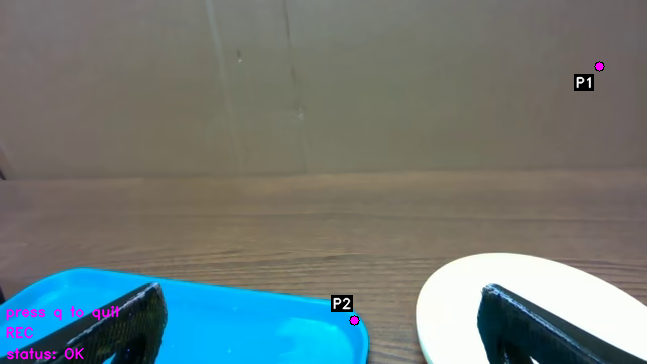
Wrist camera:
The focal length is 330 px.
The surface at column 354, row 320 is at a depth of 30.3 centimetres.
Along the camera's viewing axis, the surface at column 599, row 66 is 50.0 centimetres out.
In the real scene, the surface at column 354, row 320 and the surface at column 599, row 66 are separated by 53.9 centimetres, point to point.
